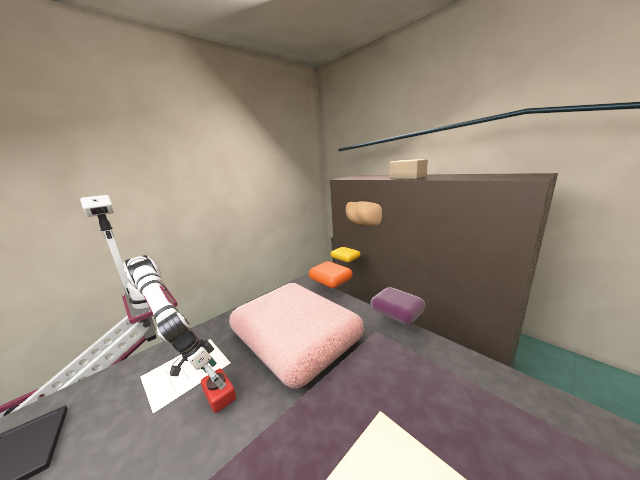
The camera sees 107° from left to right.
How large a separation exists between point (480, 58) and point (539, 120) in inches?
24.38

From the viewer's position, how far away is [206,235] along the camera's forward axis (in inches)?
91.48

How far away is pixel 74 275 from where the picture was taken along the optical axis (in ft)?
5.71

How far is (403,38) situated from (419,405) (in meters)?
2.67

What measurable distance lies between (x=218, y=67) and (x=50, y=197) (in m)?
1.63

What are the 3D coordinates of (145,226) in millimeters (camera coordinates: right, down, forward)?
(-1440, -111, 1977)

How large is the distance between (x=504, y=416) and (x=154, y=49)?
2884 mm

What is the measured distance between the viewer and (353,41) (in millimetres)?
2258

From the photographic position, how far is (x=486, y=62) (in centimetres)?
173.4

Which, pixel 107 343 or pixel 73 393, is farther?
pixel 107 343

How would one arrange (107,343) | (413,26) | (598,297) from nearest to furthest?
(107,343) < (598,297) < (413,26)

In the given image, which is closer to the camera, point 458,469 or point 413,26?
point 458,469

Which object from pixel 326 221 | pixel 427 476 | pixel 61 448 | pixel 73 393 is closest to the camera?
pixel 427 476

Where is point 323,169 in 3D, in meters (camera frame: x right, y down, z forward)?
(0.047, -0.942, 3.201)

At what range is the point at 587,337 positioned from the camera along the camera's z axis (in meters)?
1.74

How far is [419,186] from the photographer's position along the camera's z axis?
5.000ft

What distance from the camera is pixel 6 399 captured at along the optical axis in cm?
162.2

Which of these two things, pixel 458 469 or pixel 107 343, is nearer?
pixel 458 469

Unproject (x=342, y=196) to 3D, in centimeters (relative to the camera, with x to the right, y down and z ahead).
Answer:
(19.0, -36.7, 201.9)

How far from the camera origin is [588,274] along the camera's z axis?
1.65m

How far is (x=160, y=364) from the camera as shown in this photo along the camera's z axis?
40.23 inches

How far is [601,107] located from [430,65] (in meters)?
1.22

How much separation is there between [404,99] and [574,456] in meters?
2.45
